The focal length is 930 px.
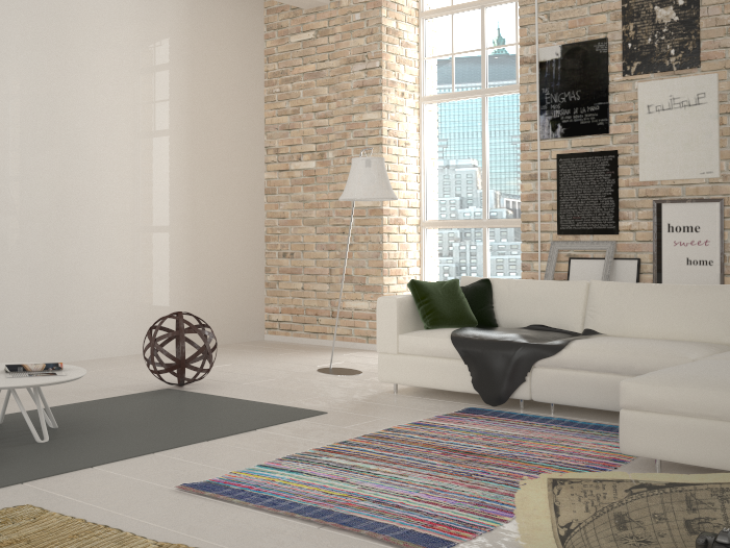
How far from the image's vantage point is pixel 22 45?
7497mm

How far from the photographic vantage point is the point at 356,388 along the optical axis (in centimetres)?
681

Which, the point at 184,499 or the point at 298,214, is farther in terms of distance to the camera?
the point at 298,214

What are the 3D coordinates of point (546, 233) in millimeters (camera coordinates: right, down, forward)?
(1515, -347, 8126)

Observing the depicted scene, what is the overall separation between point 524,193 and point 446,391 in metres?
2.28

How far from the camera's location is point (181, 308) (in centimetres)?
906

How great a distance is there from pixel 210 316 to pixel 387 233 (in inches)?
77.9

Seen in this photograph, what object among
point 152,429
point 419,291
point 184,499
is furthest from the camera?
point 419,291

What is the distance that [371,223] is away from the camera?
30.1 ft

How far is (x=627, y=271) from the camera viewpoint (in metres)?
7.70

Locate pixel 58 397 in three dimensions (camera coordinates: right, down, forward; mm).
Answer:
(-2075, 845, 6160)

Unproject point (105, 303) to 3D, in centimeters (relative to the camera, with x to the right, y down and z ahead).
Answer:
(-236, 28, 829)

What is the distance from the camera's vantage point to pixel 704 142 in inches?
289

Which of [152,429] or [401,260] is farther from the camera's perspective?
[401,260]

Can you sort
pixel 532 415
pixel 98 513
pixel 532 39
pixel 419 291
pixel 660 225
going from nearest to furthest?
pixel 98 513 < pixel 532 415 < pixel 419 291 < pixel 660 225 < pixel 532 39

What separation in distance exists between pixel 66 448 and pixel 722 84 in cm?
545

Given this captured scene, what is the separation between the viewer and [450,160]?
9456 mm

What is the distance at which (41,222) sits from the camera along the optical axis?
25.3 feet

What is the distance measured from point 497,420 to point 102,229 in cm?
426

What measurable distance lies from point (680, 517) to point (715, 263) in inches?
168

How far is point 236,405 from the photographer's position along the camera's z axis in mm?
5928

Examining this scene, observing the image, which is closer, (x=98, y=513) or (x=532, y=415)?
(x=98, y=513)

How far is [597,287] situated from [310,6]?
4607 millimetres
